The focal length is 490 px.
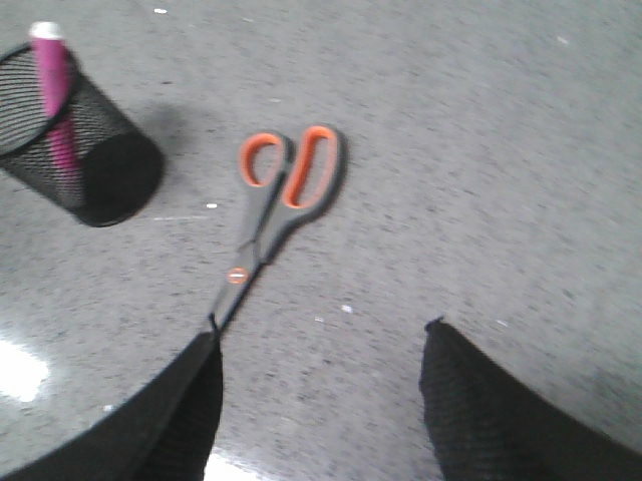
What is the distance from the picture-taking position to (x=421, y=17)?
373 millimetres

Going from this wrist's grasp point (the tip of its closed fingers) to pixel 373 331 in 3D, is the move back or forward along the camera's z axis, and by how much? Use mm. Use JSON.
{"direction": "forward", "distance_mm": 157}

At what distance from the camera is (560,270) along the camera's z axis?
26.4 centimetres

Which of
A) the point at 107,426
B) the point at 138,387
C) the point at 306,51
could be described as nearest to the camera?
the point at 107,426

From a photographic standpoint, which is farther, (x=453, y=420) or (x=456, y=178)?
(x=456, y=178)

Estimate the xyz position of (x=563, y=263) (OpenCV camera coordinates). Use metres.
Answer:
(0.128, 0.018, 0.265)

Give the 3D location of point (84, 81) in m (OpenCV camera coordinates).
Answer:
(-0.145, -0.089, 0.298)

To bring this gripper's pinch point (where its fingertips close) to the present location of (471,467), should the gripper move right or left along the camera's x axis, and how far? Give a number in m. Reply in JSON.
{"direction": "right", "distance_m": 0.025}

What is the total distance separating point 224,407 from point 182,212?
13.9cm

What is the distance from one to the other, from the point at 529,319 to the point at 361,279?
92mm

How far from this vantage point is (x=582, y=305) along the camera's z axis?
9.96 inches

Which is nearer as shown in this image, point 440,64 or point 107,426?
point 107,426

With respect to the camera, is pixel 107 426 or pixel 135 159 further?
pixel 135 159

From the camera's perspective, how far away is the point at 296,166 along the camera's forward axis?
1.068 feet

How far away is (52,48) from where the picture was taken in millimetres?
292

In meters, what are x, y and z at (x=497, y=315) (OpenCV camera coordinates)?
(0.091, 0.045, 0.261)

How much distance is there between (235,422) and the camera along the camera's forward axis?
27.2 centimetres

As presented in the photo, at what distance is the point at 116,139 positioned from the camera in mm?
353

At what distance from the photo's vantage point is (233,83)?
1.290 feet

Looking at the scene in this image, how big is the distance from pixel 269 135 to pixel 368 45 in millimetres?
108

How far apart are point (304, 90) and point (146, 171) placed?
5.18 inches

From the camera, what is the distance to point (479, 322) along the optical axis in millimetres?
262

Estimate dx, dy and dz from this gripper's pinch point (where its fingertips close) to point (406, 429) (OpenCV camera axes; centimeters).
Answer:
(4.0, 6.8, 13.1)

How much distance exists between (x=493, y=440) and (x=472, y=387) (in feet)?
0.034

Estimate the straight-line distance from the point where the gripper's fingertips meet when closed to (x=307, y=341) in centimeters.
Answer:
16.8

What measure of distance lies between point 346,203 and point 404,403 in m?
0.126

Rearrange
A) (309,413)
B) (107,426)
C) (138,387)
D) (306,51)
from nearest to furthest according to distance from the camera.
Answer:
1. (107,426)
2. (309,413)
3. (138,387)
4. (306,51)
